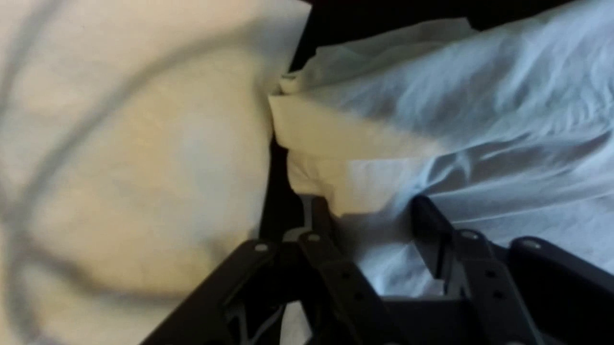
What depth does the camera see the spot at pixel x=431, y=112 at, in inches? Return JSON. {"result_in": 5.6}
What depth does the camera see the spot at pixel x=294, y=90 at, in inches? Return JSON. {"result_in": 5.7}
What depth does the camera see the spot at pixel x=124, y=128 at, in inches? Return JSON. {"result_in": 5.5}
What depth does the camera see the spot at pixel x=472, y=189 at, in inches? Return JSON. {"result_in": 6.2}
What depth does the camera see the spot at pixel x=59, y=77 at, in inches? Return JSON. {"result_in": 5.3}
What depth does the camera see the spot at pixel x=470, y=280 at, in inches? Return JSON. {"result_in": 3.7}
